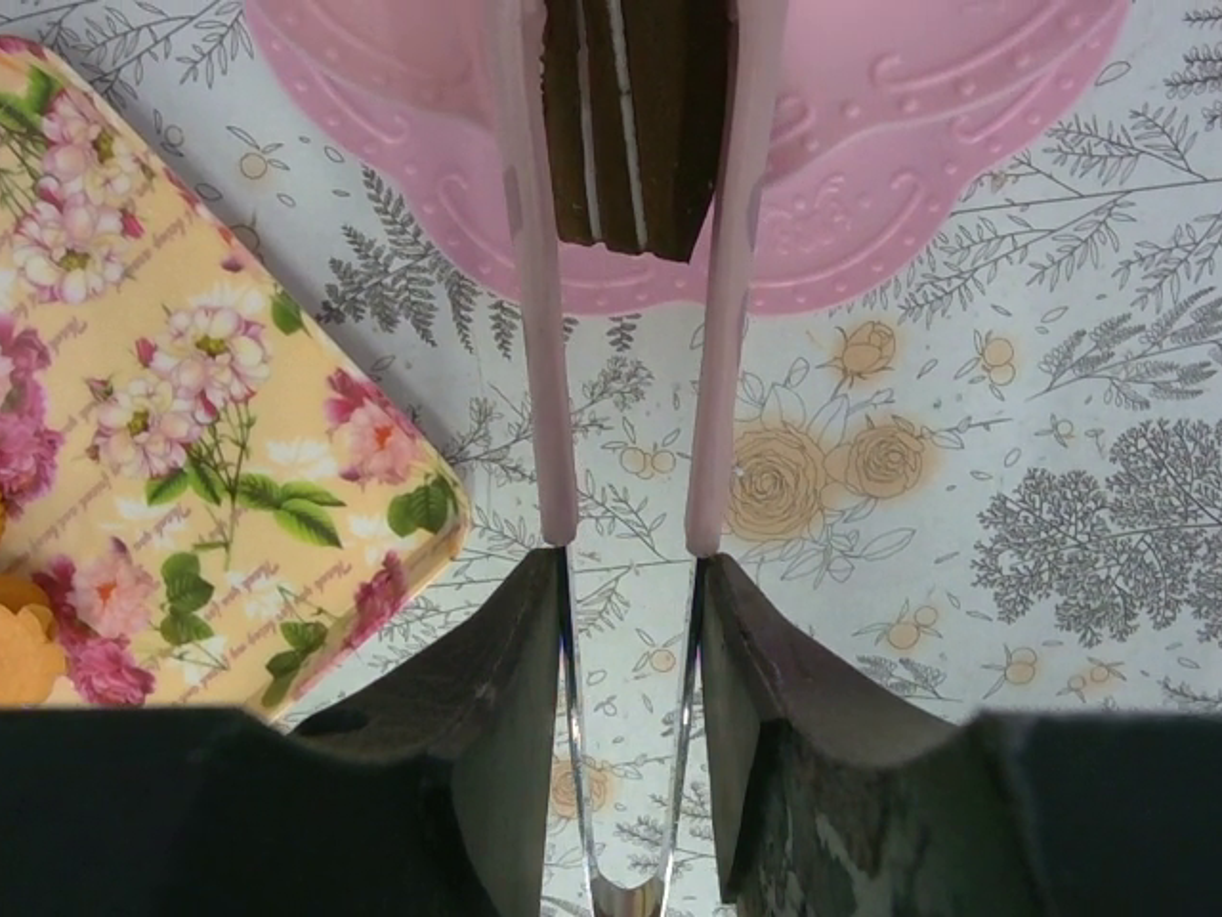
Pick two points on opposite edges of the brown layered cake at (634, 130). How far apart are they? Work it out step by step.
True size ≈ 2.7 cm
Edge pixels: (547, 130), (722, 130)
Apparent size = 722 - 547 = 175 px
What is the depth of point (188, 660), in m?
0.303
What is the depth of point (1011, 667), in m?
0.307
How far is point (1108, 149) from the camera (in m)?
0.264
